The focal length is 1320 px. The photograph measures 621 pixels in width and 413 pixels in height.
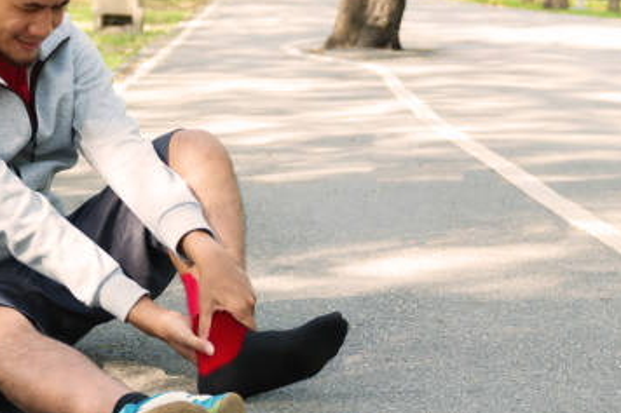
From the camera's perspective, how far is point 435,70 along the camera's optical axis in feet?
48.5

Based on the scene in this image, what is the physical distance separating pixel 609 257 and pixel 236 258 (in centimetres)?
258

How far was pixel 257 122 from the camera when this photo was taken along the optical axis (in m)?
10.2

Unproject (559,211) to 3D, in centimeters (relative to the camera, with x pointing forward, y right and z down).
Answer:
(676, 126, 3)

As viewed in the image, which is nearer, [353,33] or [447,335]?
[447,335]

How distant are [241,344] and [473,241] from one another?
2.70 meters

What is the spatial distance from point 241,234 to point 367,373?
640 mm

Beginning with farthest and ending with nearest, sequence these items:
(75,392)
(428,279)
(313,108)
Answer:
(313,108)
(428,279)
(75,392)

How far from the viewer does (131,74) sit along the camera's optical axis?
45.2ft

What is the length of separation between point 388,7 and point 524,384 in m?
13.3

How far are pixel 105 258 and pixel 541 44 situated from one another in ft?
53.3

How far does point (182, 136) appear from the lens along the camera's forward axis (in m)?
4.00

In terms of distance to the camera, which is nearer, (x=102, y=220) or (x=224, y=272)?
(x=224, y=272)

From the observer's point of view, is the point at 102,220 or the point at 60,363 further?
the point at 102,220

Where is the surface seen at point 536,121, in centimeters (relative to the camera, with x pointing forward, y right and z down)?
(1031, 175, -66)

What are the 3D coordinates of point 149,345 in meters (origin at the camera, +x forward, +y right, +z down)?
(4.34, -0.53, 0.46)

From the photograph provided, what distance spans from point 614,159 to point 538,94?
3760mm

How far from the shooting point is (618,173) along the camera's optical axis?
7.92 metres

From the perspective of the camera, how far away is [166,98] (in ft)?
38.1

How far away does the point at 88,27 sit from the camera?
831 inches

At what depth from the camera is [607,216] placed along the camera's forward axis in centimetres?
663

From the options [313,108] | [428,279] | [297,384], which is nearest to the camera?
[297,384]

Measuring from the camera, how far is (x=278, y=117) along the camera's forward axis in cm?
1043
